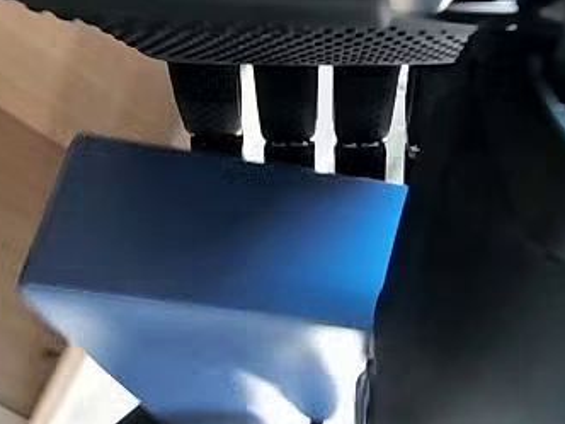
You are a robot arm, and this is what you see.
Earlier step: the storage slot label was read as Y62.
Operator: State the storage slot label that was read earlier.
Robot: Y62
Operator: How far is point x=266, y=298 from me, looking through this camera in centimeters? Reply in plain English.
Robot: About 10.9 cm.
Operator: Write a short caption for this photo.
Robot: Close-up from a gripper camera
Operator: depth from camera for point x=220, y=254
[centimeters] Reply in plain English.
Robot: I'd say 11.1 cm.
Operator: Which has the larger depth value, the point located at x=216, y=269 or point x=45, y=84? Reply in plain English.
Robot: Point x=45, y=84 is the farther one.
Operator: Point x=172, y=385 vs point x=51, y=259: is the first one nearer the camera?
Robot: no
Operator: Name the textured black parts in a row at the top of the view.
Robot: Gripper fingers
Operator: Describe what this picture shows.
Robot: A blue box-like object sits just below black gripper fingers, with a tan wood-like surface on the left and a large dark area on the right.
